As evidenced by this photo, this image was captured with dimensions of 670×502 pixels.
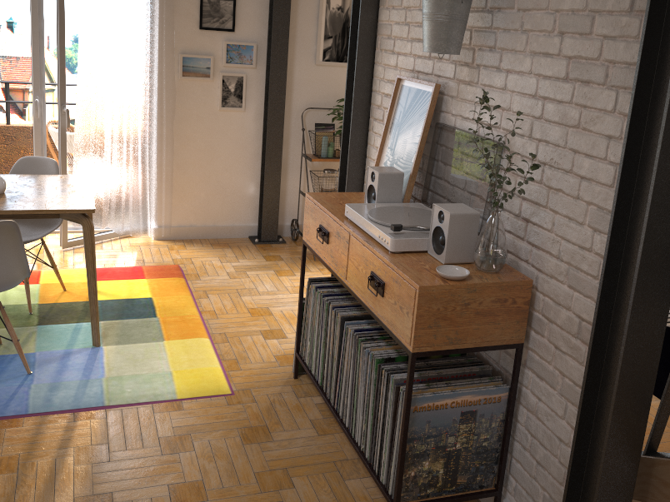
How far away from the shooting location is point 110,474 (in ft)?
9.56

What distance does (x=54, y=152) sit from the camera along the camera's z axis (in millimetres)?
6242

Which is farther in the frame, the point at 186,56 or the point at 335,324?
the point at 186,56

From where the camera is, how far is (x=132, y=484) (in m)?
2.86

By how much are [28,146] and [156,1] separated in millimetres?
1457

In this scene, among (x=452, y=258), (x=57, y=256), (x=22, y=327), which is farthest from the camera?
(x=57, y=256)

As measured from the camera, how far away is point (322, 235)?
3188mm

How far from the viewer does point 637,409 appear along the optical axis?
208cm

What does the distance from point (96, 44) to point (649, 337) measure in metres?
4.33

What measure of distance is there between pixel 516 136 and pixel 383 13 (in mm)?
1396

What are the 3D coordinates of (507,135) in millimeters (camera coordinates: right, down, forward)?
(628, -422, 2661)

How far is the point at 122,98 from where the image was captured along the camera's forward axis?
17.3 feet

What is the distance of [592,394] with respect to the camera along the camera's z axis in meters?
2.18

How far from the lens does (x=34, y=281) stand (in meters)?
4.71

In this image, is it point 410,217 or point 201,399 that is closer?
point 410,217

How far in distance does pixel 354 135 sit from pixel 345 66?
2.08 m

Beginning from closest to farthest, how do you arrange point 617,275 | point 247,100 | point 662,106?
point 662,106, point 617,275, point 247,100

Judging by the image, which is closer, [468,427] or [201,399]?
[468,427]

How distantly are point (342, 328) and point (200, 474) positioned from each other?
80 cm

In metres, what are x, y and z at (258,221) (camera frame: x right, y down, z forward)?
(-0.61, -0.24, 5.96)

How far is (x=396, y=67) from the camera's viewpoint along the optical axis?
11.7ft

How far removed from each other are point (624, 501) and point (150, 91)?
14.1 feet

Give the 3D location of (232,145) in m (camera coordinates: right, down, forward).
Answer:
(-0.80, -0.83, 5.74)
